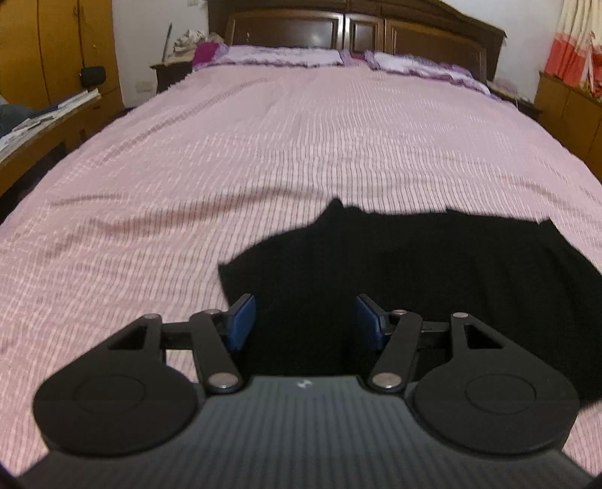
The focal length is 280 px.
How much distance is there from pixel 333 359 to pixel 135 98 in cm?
269.3

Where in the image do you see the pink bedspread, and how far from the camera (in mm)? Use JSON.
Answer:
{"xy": [263, 150], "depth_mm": 417}

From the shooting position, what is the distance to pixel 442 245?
26.3cm

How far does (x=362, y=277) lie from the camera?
0.763 ft

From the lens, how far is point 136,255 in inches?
9.83

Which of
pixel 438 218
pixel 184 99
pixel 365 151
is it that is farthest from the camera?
pixel 184 99

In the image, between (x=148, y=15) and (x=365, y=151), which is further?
(x=148, y=15)

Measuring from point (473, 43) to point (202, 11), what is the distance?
199.1cm

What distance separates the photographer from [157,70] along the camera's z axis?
1.460 metres

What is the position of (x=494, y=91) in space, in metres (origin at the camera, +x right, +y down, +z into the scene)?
(1.273, -0.944, 1.375)

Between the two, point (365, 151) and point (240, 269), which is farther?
point (365, 151)

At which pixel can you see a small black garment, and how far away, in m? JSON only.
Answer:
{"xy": [414, 271], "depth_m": 0.239}

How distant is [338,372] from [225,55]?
1.622 metres

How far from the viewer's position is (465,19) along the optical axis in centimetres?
131.0

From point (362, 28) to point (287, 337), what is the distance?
1936 mm

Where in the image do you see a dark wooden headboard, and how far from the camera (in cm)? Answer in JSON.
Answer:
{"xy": [338, 29], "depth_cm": 146.3}

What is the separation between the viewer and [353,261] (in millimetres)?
246

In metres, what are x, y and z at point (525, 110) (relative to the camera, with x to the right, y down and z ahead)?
(1.533, -0.853, 1.352)

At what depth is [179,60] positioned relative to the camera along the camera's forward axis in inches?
54.76

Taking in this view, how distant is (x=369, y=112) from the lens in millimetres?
609
